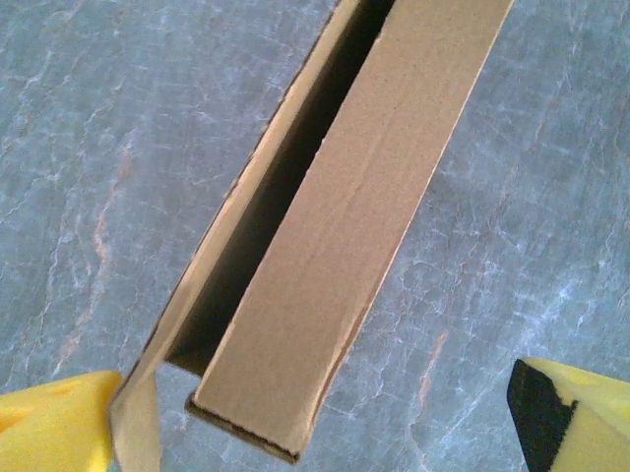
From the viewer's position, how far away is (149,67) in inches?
11.76

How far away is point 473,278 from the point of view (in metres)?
0.278

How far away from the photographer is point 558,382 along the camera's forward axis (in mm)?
75

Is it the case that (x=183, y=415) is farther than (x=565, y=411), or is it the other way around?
(x=183, y=415)

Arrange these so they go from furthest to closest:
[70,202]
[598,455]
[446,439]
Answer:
[70,202] → [446,439] → [598,455]

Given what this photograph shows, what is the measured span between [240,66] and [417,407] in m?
0.285

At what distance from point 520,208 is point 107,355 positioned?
0.321 meters

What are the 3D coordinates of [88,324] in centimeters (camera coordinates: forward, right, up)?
(28.5, -16.5, -6.5)

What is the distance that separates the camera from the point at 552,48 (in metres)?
0.289

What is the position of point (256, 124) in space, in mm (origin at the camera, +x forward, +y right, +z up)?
(292, -41, 85)

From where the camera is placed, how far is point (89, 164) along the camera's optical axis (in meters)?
0.295

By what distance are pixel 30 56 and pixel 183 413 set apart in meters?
0.301

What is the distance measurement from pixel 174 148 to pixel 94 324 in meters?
0.144

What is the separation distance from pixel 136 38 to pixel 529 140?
1.018ft

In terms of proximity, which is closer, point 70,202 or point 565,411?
point 565,411

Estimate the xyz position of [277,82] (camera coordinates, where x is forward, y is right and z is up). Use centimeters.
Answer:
(29.4, -2.5, 11.8)

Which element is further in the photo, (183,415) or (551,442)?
(183,415)

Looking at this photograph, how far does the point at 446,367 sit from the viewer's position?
0.274 m

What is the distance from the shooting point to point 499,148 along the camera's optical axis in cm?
28.4

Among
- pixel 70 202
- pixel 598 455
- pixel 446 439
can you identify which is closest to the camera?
pixel 598 455

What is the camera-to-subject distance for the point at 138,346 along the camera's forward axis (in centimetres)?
28.3

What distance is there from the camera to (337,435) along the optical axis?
0.897ft

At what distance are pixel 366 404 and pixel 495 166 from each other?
19.7 centimetres
